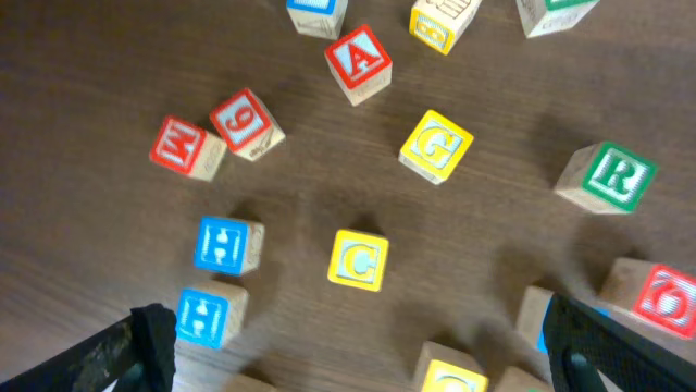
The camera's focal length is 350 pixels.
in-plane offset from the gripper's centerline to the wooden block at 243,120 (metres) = 0.064 to the left, 0.019 up
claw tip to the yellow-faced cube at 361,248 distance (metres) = 0.107
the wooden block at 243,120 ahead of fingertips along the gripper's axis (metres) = 0.143
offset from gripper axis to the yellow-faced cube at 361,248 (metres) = 0.008 to the right, 0.043 down
